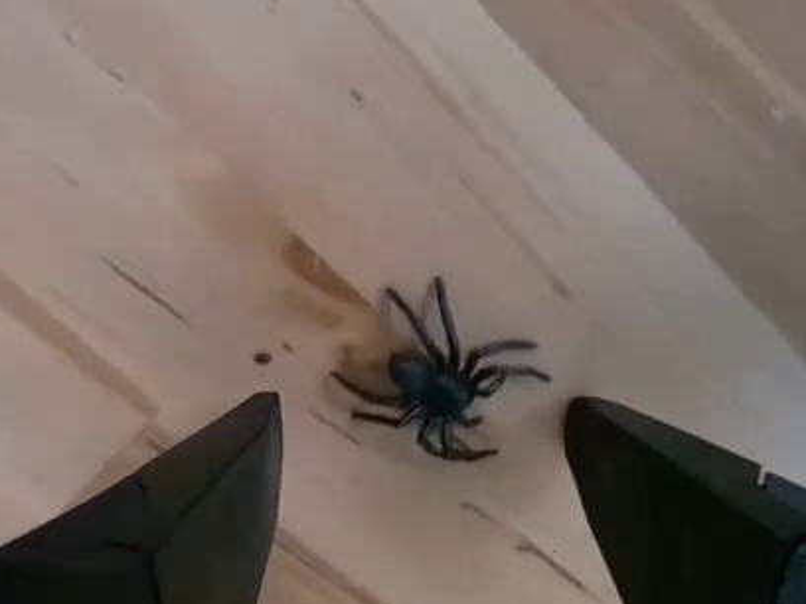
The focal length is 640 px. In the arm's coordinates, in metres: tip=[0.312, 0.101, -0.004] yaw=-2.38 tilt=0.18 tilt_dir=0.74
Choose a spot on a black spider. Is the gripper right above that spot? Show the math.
Black spider: at (435, 381)
Going straight down, the gripper lands at: (440, 405)
Gap right in the image ≈ -0.001 m
Gap up in the image ≈ 0.005 m
Image right, in the arm's axes = (cos(yaw), sin(yaw)) = (cos(-2.38), sin(-2.38)) = (-0.724, -0.690)
Image up, in the arm's axes = (-sin(yaw), cos(yaw)) = (0.690, -0.724)
Move = gap right × image right + gap up × image up = -0.001 × (-0.724, -0.690) + 0.005 × (0.690, -0.724) = (0.004, -0.003) m
Goal = tip + move = (0.312, 0.101) + (0.004, -0.003) = (0.316, 0.098) m
Distance to move = √(0.004² + (-0.003)²) = 0.005 m
Lined up (within 0.02 m)? 0.005 < 0.02, so yes
